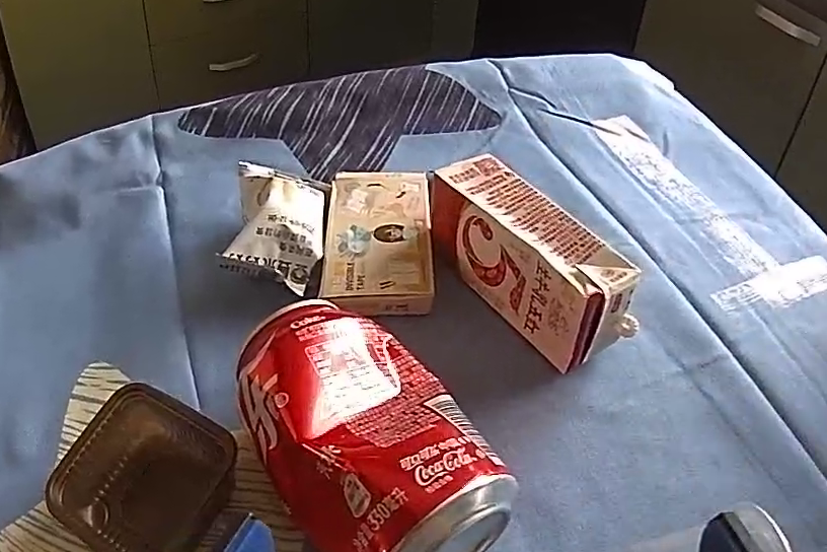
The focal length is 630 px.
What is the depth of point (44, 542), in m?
0.21
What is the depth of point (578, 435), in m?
0.28
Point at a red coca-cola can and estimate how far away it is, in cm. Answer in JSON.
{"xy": [370, 442], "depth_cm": 20.0}
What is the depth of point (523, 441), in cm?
27.6
